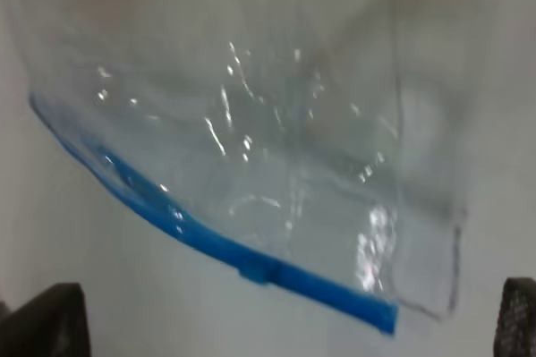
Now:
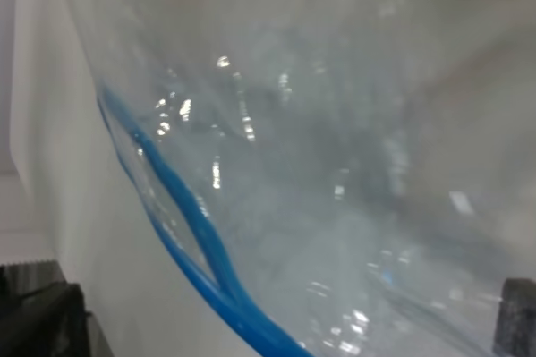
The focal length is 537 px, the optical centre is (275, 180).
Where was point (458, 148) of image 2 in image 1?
[349, 98]
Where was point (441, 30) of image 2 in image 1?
[327, 12]
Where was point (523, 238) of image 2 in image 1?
[400, 153]
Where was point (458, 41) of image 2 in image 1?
[340, 19]
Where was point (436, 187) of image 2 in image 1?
[337, 130]
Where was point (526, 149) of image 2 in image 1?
[394, 89]
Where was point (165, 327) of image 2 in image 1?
[116, 315]
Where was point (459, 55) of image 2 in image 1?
[341, 28]
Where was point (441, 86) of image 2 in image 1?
[332, 54]
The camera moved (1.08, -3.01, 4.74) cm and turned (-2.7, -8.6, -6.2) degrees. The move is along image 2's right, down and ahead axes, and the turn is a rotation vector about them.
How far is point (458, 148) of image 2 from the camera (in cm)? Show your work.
In image 1: (349, 98)
Lens distortion: small
Without the rotation = (349, 98) rotated by (2.7, 8.6, 6.2) degrees = (445, 82)
Shift in y = 82 - 148 = -66 px
Pixels from centre = 82 - 180 = -98 px
Depth = (focal length * move down - pixels from centre * move ahead) / shift = (537 * (-3.01) - (-98) * 4.74) / (-66) = (-1616.37 - (-464.52)) / (-66) = -1151.85 / (-66) = 17.5 cm
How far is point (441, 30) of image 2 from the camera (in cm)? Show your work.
In image 1: (327, 12)
Lens distortion: small
Without the rotation = (327, 12) rotated by (2.7, 8.6, 6.2) degrees = (432, -10)
Shift in y = -10 - 30 = -40 px
Pixels from centre = -10 - 180 = -190 px
Depth = (focal length * move down - pixels from centre * move ahead) / shift = (537 * (-3.01) - (-190) * 4.74) / (-40) = (-1616.37 - (-900.6)) / (-40) = -715.77 / (-40) = 17.9 cm
